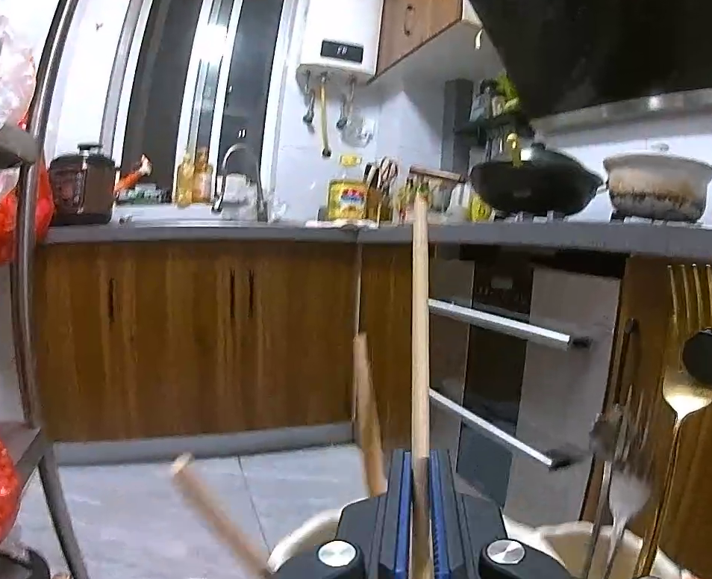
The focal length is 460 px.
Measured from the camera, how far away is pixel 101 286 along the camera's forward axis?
4.212 feet

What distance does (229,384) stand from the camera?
1.46 metres

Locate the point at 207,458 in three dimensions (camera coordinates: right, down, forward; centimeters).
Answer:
(-52.6, 55.8, 144.8)

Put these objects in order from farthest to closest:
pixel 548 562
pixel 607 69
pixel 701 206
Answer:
pixel 607 69, pixel 701 206, pixel 548 562

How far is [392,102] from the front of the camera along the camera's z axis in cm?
196.9

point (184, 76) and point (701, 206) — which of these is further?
point (184, 76)

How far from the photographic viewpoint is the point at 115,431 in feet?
4.35

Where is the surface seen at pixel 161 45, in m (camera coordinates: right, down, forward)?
(-0.956, -1.186, 1.849)

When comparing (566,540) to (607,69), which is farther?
(607,69)

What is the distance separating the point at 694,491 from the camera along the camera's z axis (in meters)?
0.44

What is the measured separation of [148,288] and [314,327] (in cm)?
57.0

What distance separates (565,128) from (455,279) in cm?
77.3

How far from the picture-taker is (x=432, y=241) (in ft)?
3.56

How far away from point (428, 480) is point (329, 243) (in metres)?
1.45

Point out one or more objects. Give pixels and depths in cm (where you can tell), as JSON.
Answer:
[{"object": "single wooden chopstick", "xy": [419, 311]}, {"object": "gold fork", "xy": [686, 397], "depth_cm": 14.3}]

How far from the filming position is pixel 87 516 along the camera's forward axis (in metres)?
1.03

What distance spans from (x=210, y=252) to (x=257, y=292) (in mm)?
201

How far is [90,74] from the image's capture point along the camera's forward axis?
152.9 centimetres
